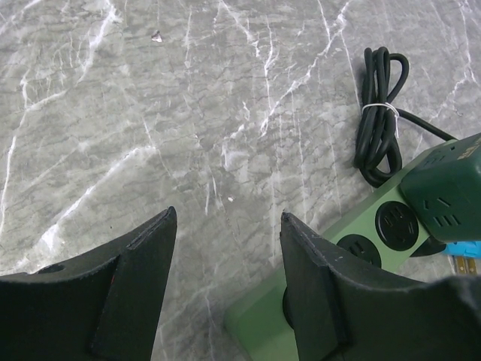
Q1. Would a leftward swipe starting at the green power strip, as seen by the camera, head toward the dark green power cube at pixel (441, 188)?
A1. no

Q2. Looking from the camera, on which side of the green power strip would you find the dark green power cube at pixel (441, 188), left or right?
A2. right

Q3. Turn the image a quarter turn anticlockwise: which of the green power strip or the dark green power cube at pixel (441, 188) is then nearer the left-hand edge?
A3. the dark green power cube

